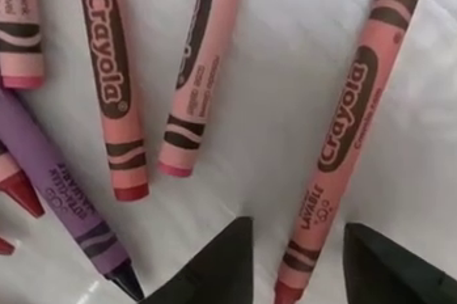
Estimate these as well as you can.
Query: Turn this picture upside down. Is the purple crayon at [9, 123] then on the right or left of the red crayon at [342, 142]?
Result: right
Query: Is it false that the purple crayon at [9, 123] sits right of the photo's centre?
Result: yes
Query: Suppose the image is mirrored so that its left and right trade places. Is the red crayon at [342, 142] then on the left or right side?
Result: left
